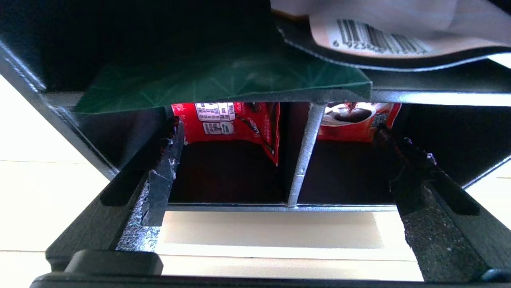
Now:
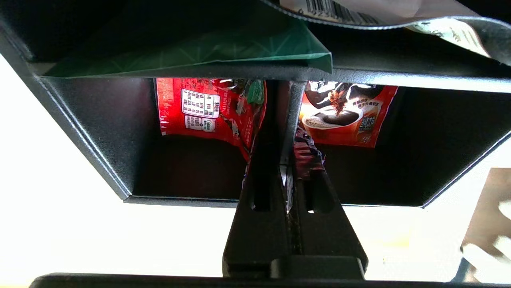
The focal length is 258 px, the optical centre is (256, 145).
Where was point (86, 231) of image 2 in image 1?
out of view
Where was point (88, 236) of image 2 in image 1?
out of view
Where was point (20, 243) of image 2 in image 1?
out of view
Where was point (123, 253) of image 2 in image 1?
[47, 182]
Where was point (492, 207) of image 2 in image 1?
out of view
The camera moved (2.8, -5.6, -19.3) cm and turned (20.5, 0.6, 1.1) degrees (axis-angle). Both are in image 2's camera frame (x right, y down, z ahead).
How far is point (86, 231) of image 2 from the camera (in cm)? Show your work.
Same point in image 1: out of view, so can't triangulate
Estimated depth: about 34.6 cm
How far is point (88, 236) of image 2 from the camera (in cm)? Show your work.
Same point in image 1: out of view, so can't triangulate
Estimated depth: about 35.1 cm
